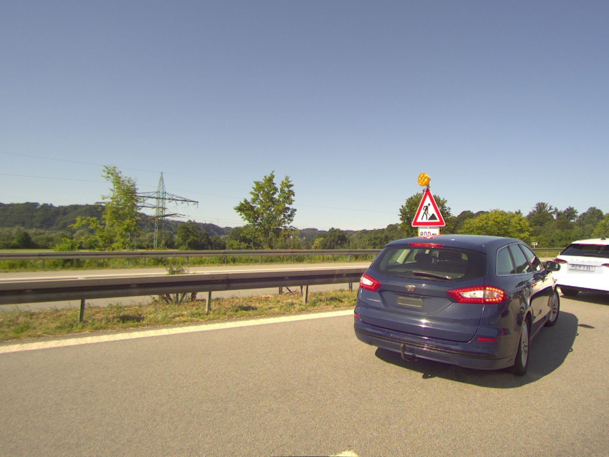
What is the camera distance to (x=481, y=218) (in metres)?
45.5

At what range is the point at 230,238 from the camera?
96.1 feet

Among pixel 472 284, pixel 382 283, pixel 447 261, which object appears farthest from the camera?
pixel 447 261

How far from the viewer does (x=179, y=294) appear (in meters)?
7.58

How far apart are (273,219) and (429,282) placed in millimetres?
24504

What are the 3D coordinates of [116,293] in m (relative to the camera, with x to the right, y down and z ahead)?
(-2.88, 0.96, 5.82)

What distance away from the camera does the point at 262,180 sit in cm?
2889

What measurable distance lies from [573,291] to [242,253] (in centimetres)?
1767

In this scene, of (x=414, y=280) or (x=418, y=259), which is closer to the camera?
(x=414, y=280)

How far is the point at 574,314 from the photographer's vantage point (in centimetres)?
683

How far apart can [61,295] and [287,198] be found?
73.7ft

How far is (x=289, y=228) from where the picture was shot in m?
26.6

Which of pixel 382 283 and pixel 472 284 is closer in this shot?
pixel 472 284

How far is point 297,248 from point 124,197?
34.3 feet

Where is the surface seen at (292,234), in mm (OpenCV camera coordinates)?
(-816, 362, 25230)

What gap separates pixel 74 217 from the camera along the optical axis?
68.5ft

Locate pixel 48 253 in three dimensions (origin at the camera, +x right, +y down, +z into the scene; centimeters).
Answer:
(-1111, 103, 1655)

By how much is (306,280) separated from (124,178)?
18.7 metres

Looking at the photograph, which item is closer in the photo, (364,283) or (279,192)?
(364,283)

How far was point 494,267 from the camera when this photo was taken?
12.0 feet

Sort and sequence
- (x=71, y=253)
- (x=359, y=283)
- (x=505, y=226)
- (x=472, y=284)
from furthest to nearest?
1. (x=505, y=226)
2. (x=71, y=253)
3. (x=359, y=283)
4. (x=472, y=284)

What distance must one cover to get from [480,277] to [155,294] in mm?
5984

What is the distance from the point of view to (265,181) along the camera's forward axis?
28.1 meters
